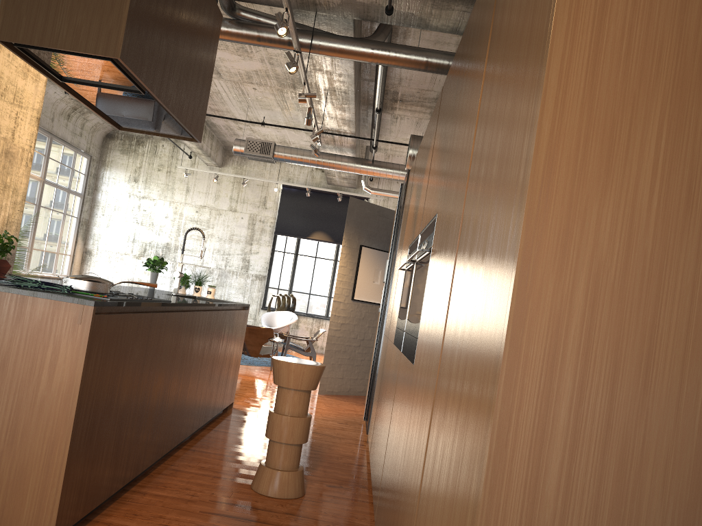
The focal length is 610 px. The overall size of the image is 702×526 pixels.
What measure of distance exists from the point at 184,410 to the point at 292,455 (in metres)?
1.17

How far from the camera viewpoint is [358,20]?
298 inches

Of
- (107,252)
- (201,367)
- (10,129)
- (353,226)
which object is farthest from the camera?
(107,252)

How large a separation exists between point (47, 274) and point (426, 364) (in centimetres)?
1500

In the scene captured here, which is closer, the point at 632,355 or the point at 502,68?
the point at 632,355

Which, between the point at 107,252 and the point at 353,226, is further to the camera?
the point at 107,252

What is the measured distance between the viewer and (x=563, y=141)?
135 cm

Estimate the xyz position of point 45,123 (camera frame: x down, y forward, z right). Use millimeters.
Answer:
(-3684, 14070, -7072)

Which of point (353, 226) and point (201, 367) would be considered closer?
point (201, 367)

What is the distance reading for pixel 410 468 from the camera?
2.57 m

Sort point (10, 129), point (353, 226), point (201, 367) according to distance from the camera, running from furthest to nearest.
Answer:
1. point (353, 226)
2. point (10, 129)
3. point (201, 367)

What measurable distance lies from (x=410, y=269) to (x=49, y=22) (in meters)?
2.65

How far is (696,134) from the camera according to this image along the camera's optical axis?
1.35 meters

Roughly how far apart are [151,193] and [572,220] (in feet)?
55.5

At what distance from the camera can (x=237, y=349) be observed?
7021 millimetres

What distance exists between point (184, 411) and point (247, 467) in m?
0.71

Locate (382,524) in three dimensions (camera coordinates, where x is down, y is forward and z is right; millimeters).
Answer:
(1367, 3435, 176)

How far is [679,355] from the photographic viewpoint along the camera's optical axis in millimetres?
1329

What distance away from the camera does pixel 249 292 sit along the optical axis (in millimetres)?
16841

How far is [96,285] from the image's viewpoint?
3485mm

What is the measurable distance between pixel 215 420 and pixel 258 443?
0.90 metres

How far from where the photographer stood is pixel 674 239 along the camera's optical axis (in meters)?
1.34

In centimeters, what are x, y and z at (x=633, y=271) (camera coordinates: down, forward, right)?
(-2, 134, 62)
